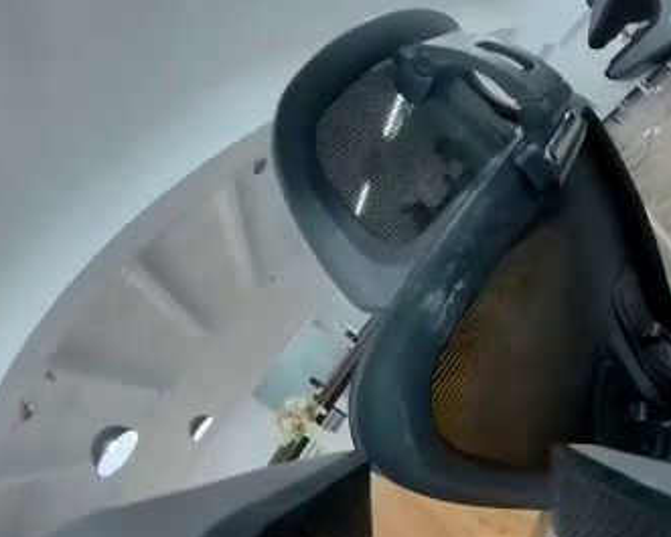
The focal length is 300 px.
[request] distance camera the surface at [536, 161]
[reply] roughly 0.174 m
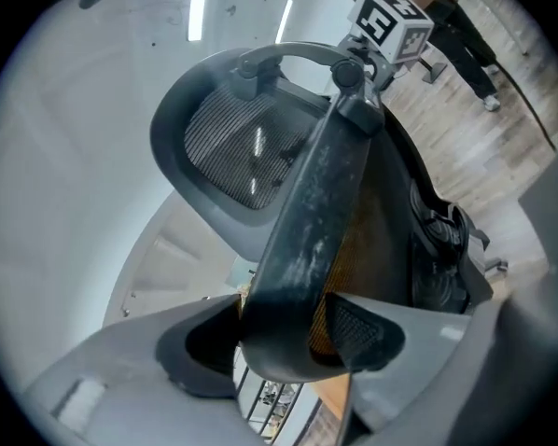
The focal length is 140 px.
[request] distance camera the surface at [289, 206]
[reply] roughly 0.101 m
